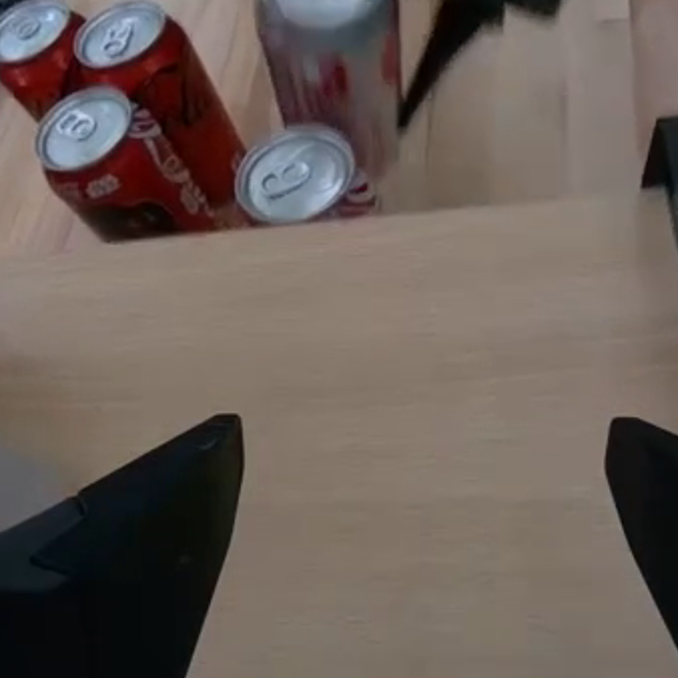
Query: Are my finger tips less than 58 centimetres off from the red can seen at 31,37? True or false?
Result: True
